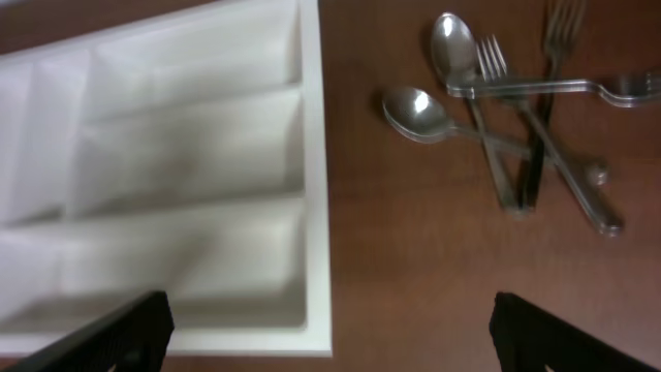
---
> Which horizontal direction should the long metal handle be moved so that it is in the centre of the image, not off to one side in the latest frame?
Left.
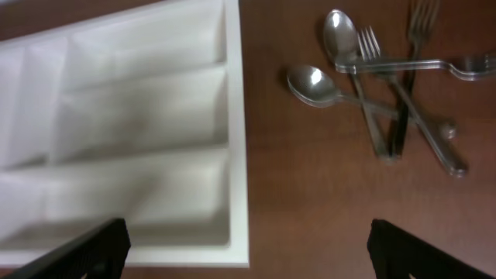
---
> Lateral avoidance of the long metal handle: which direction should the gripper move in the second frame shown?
Left.
